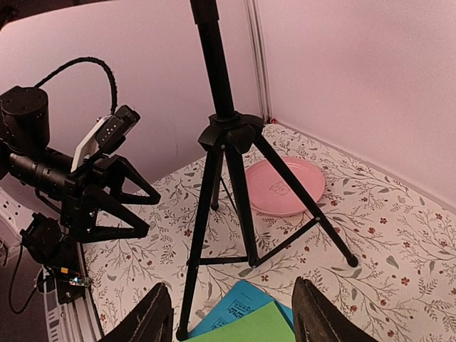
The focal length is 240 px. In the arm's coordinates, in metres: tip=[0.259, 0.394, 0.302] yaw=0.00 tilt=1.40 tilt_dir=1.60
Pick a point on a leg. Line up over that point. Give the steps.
Leg: at (212, 157)
Where the gripper would land: below the image
Gap right in the image ≈ -0.021 m
Gap up in the image ≈ 0.154 m
Image right, in the arm's axes = (cos(yaw), sin(yaw)) = (cos(0.00), sin(0.00)) = (1.000, 0.000)
Image up, in the arm's axes = (-sin(yaw), cos(yaw)) = (0.000, 1.000)
Move = gap right × image right + gap up × image up = -0.021 × (1.000, 0.000) + 0.154 × (0.000, 1.000) = (-0.021, 0.154) m
Target = tip + move = (0.259, 0.394) + (-0.021, 0.154) = (0.238, 0.548) m
Length of the move = √((-0.021)² + 0.154²) = 0.155 m
Already lined up (within 0.02 m)? 0.155 ≥ 0.02, so no
